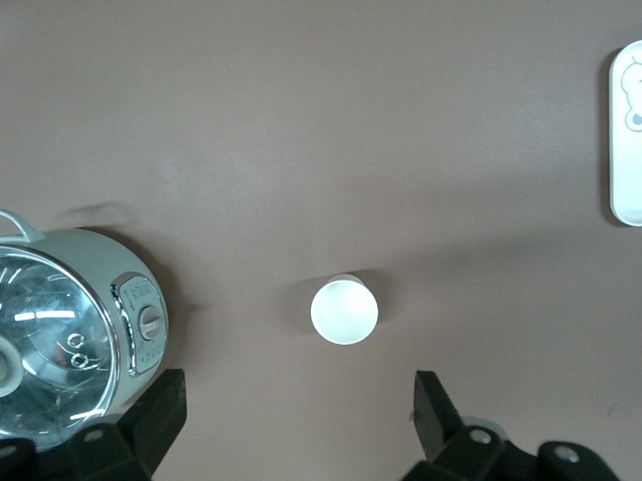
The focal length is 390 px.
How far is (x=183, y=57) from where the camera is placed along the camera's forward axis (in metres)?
0.497

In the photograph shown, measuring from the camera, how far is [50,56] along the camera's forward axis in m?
0.506

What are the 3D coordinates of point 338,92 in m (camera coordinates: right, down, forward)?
(0.018, -0.194, 0.493)

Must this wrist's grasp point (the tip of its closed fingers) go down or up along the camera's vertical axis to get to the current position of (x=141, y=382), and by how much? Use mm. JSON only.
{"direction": "down", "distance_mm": 110}

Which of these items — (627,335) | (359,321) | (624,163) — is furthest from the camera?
(627,335)

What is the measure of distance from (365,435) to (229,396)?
0.204m

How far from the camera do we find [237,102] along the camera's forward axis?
501 millimetres

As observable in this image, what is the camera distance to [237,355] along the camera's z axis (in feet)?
1.799

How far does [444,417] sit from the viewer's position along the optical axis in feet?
0.378

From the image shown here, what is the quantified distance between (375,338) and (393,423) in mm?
130

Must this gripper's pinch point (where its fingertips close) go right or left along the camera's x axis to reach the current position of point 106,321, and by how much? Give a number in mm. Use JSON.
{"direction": "left", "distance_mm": 221}

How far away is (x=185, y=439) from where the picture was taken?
571mm

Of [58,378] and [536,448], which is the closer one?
[58,378]

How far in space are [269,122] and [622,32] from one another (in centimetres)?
44.2

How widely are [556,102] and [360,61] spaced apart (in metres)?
0.249

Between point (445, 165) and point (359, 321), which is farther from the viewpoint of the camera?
point (445, 165)

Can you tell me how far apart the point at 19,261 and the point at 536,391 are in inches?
26.42

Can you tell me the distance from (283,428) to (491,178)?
1.472ft

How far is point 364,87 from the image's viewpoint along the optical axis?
490 mm

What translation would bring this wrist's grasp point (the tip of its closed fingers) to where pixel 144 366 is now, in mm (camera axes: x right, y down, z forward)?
(-204, 83, 298)

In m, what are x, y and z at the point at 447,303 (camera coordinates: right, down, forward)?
(0.166, 0.078, 0.521)

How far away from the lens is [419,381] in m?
0.137

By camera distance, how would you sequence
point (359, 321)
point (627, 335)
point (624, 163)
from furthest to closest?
point (627, 335), point (624, 163), point (359, 321)

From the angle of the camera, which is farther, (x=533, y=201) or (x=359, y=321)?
(x=533, y=201)

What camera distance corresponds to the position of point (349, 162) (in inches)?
19.85

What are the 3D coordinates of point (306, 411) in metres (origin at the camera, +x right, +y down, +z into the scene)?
(-0.025, 0.238, 0.554)

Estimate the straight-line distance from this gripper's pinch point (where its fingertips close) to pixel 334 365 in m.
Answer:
0.394
